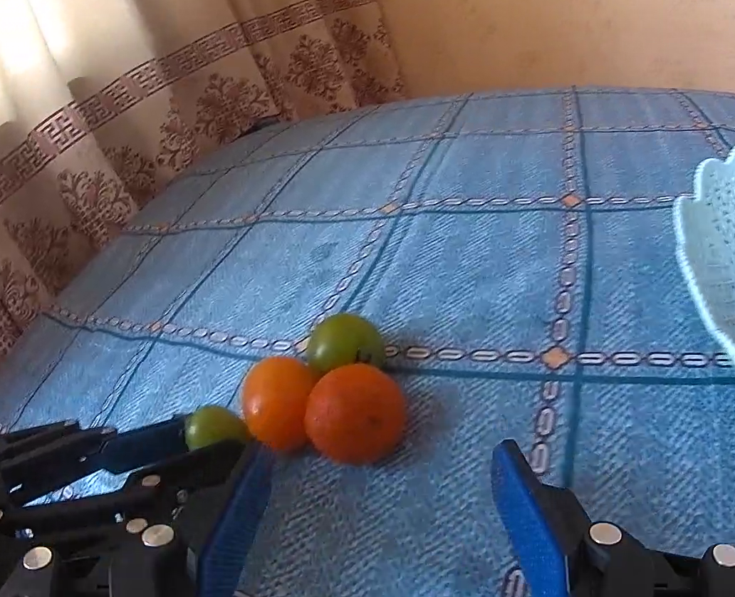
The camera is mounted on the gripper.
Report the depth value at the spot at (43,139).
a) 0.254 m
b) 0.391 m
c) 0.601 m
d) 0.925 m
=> b
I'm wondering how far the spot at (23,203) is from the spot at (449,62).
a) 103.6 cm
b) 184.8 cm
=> a
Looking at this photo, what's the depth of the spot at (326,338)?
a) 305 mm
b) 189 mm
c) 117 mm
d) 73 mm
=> b
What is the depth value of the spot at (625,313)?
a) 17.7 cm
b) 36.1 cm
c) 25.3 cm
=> a
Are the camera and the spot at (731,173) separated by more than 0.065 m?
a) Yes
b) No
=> a
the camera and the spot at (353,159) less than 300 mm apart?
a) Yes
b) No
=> b
